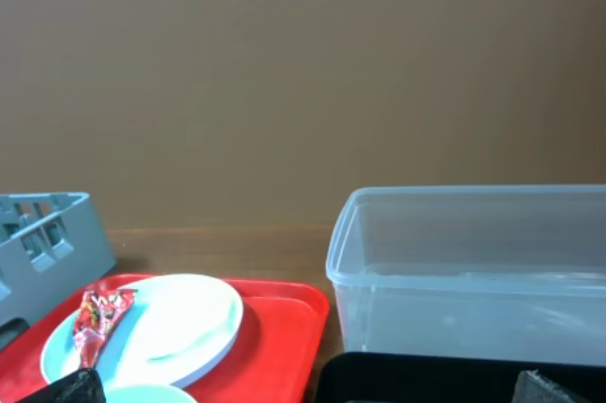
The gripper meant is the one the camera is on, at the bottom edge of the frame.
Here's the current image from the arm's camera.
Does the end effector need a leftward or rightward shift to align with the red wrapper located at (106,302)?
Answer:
left
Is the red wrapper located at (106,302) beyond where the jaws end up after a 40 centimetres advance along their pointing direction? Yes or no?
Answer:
no
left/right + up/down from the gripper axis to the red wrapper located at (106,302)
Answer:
left by 21.3 centimetres; down by 17.8 centimetres
